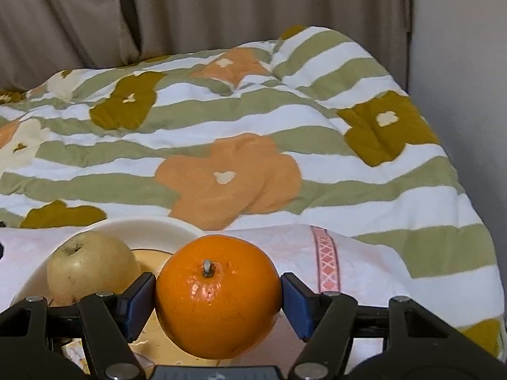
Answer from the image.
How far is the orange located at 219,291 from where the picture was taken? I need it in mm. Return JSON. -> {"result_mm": 115}
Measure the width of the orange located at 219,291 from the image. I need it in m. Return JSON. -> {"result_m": 0.052}
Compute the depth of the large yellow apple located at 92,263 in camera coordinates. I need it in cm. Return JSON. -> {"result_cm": 20.5}
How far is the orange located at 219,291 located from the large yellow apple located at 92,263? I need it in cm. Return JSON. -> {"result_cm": 12.3}
